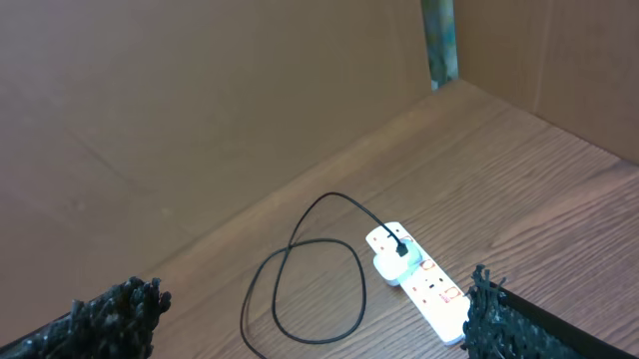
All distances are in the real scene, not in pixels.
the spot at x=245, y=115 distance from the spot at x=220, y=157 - 10.5 cm
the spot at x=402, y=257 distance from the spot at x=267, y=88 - 39.2 cm
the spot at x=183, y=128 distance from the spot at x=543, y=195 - 63.6 cm
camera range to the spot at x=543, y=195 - 51.9 cm
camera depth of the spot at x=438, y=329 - 43.6 cm
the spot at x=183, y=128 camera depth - 60.5 cm
